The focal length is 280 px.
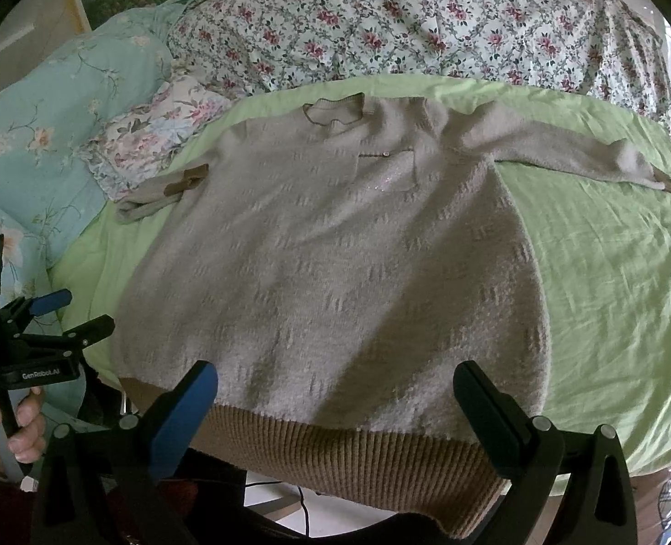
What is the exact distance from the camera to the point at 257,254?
250 millimetres

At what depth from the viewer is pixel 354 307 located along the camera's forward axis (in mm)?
205

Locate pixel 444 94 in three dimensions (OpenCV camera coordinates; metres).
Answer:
(0.214, -0.350, 0.441)

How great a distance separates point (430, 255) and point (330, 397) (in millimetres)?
134

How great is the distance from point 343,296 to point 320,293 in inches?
0.72

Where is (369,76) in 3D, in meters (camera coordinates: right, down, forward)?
(0.079, -0.462, 0.541)

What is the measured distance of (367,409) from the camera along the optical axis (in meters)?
0.154

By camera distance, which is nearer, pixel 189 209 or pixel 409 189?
pixel 409 189

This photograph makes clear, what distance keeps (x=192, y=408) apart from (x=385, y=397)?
114mm

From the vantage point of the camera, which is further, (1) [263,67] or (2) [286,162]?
(1) [263,67]

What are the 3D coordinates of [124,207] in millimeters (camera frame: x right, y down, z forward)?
(-436, -138, 451)

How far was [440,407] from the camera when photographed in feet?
0.442

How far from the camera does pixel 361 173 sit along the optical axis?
1.054 feet

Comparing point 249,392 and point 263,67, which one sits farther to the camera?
point 263,67

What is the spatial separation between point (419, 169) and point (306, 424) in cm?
29.6

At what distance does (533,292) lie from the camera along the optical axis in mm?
158

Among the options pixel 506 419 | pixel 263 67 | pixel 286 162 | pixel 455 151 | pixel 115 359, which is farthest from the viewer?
pixel 263 67

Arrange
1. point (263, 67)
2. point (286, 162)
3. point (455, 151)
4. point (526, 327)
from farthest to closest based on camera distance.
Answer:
point (263, 67) > point (286, 162) > point (455, 151) > point (526, 327)

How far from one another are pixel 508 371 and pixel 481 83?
2.009 ft

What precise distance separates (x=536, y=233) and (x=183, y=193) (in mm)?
469

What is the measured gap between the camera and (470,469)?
10.7cm

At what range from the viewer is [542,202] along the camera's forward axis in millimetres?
216

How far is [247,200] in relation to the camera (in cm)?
32.4
